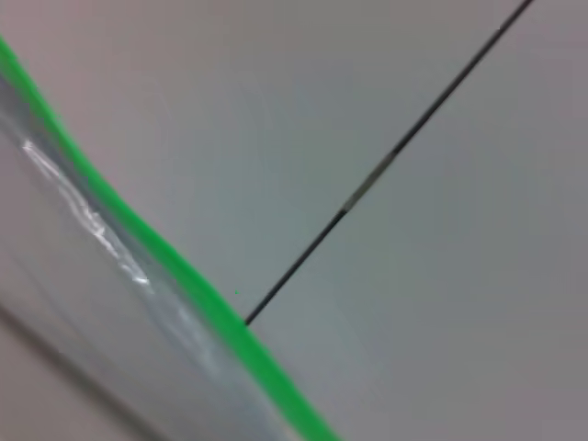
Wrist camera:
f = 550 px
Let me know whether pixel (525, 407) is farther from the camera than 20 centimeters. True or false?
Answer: true
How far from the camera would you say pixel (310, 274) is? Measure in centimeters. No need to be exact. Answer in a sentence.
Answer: From the lens, pixel (310, 274) is about 35 centimeters away.
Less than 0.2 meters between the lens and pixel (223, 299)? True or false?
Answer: false
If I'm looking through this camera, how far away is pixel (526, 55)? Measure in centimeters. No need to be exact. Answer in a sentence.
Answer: The distance from the camera to pixel (526, 55) is 30 centimeters.
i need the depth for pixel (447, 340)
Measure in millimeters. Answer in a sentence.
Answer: The range from the camera to pixel (447, 340) is 331 millimeters.
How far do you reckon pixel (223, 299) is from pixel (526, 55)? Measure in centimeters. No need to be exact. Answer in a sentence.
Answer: The 3D distance between pixel (223, 299) and pixel (526, 55) comes to 24 centimeters.
